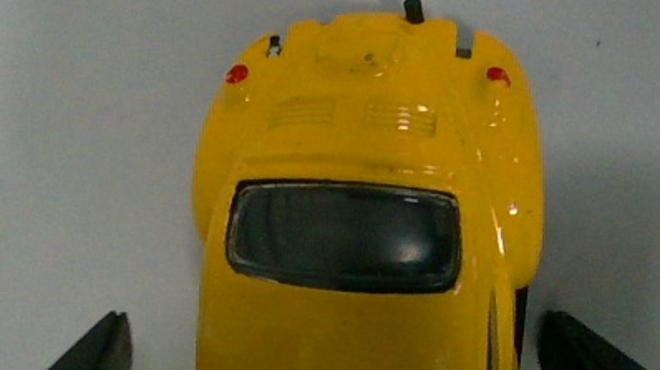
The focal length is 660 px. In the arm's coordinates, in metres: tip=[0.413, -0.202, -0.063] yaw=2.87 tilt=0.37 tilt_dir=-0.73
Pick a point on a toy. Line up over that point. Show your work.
Toy: pixel (362, 334)
Spot straight below the gripper: (322, 316)
Offset right in the image ≈ 0.010 m
Offset up in the image ≈ 0.014 m, after correcting for the viewing angle (in raw pixels, the point is below the landing spot)
Image right, in the arm's axes = (cos(yaw), sin(yaw)) = (cos(2.87), sin(2.87)) = (-0.963, 0.268)
Image up, in the arm's axes = (-sin(yaw), cos(yaw)) = (-0.268, -0.963)
Move = offset right * image right + offset up * image up = 0.010 * (-0.963, 0.268) + 0.014 * (-0.268, -0.963) = (-0.013, -0.011) m
Goal = tip + move = (0.413, -0.202) + (-0.013, -0.011) = (0.400, -0.213) m
Length of the move = sqrt((-0.013)^2 + (-0.011)^2) = 0.017 m
Already lined up (within 0.02 m)? 0.017 < 0.02, so yes
